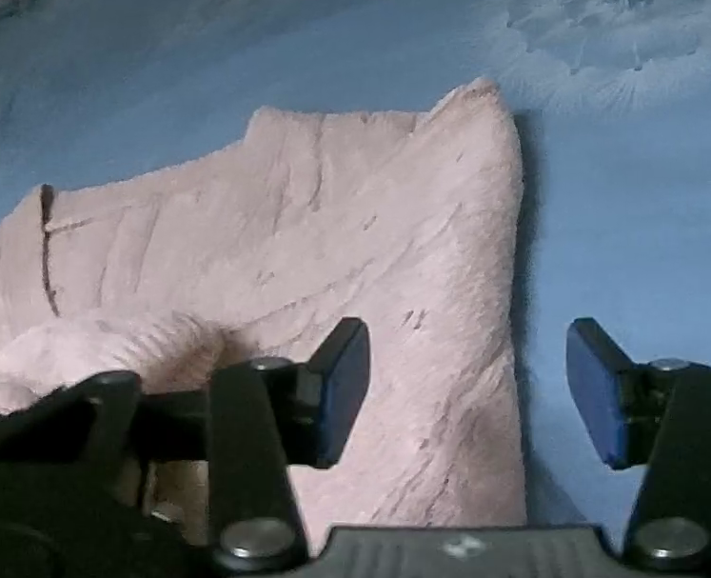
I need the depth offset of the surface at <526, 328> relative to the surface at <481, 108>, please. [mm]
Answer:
Approx. -51 millimeters
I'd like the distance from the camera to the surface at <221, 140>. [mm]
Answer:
Approx. 393 millimeters
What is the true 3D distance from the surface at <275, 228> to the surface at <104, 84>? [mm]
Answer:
Approx. 315 millimeters
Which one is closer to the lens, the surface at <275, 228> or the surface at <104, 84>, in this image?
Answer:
The surface at <275, 228>
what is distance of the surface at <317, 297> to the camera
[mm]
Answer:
Approx. 276 millimeters
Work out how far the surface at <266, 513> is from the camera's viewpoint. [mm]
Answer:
Approx. 68 millimeters
